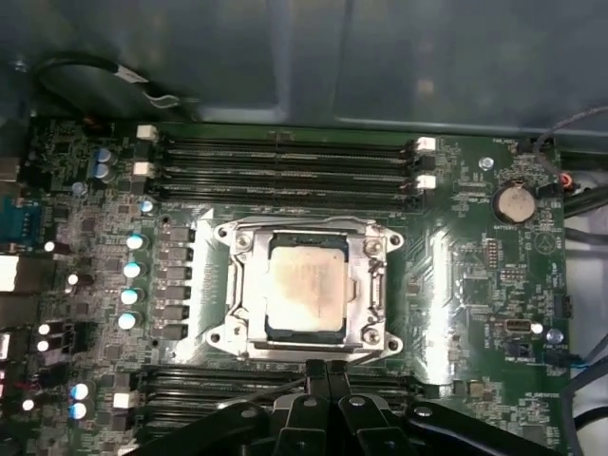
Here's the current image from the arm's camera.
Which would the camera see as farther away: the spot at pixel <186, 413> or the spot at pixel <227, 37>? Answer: The spot at pixel <186, 413>.
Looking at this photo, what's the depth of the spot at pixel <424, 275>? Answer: 0.205 meters.
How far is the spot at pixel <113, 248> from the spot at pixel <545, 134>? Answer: 0.235 meters.
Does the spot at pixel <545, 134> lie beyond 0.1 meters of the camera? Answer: Yes.
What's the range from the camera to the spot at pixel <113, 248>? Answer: 0.204 meters.
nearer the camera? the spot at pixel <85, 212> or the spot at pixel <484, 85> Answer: The spot at pixel <484, 85>.
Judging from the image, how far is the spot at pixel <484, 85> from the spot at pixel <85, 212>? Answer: 0.213 meters.
